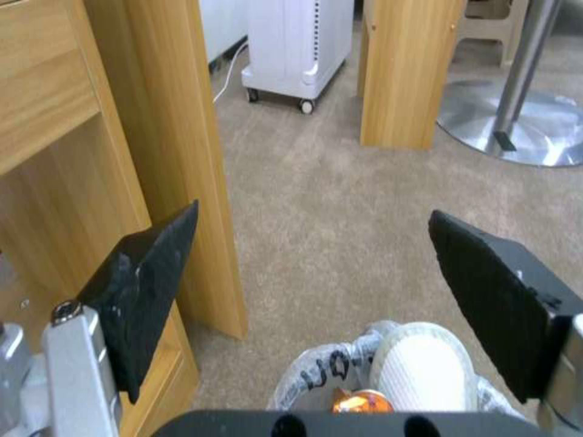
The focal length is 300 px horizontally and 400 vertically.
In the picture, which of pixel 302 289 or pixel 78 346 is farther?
pixel 302 289

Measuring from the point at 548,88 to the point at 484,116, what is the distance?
1.372 feet

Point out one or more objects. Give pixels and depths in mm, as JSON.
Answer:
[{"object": "bag", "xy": [325, 370], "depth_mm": 263}]

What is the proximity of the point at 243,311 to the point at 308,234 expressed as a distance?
0.864ft

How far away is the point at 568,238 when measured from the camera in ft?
2.380

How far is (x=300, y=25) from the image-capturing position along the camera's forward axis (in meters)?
1.048

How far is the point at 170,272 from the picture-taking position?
0.102m

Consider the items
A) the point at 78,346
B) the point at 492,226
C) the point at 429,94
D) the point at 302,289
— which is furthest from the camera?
the point at 429,94

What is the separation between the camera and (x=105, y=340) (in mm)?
75

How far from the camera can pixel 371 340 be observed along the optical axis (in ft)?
0.899

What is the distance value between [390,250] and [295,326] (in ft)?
0.937

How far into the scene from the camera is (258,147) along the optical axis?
3.467 ft

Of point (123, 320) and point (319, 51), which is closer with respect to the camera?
point (123, 320)

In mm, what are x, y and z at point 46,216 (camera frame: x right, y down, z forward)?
(-361, -3, 437)

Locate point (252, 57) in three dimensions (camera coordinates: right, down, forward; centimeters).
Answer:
(-14.8, -48.3, 118.3)

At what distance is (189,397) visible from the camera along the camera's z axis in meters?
0.524

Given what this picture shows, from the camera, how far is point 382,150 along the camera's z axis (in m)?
1.010

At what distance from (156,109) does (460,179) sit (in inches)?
33.76
